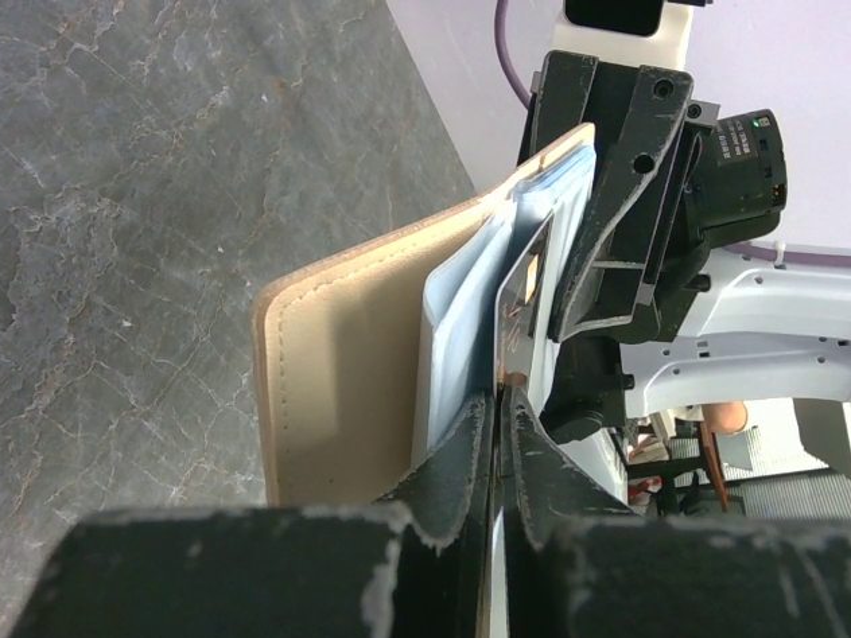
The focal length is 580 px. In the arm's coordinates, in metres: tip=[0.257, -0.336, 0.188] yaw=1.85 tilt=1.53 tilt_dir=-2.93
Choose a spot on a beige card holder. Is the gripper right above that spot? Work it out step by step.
Beige card holder: at (338, 310)
Where the gripper would land: (70, 501)
Gap right in the image ≈ -0.059 m (as if seen from straight overhead; perspective puts the point's pixel right of the landing spot)
Gap up in the image ≈ -0.011 m (as if seen from straight overhead; perspective puts the point's pixel above the landing spot)
Image right, in the arm's axes = (cos(yaw), sin(yaw)) = (cos(1.85), sin(1.85)) = (-0.276, 0.961)
Image up, in the arm's axes = (-sin(yaw), cos(yaw)) = (-0.961, -0.276)
Move = gap right × image right + gap up × image up = -0.059 × (-0.276, 0.961) + (-0.011) × (-0.961, -0.276) = (0.027, -0.054) m
New position = tip + move = (0.257, -0.336) + (0.027, -0.054) = (0.284, -0.390) m
Length of the move = √(0.027² + (-0.054)²) = 0.060 m
Lined up (within 0.02 m)? 0.060 ≥ 0.02, so no
